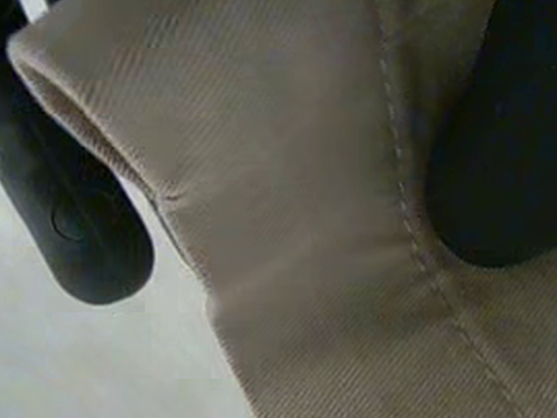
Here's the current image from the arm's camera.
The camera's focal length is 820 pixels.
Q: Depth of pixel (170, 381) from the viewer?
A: Its depth is about 70.5 cm.
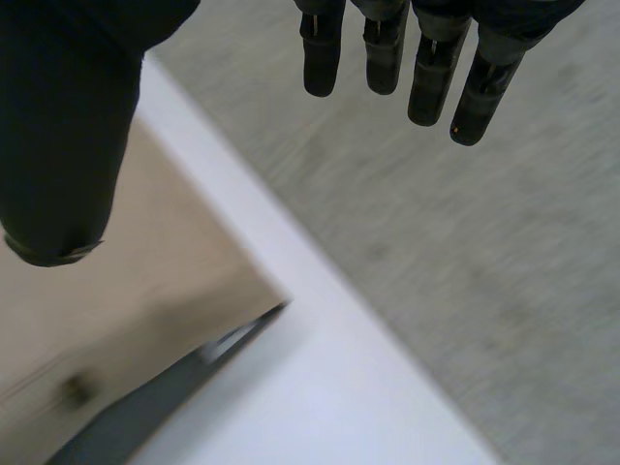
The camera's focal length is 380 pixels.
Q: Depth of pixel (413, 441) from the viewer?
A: Its depth is about 43.0 cm.
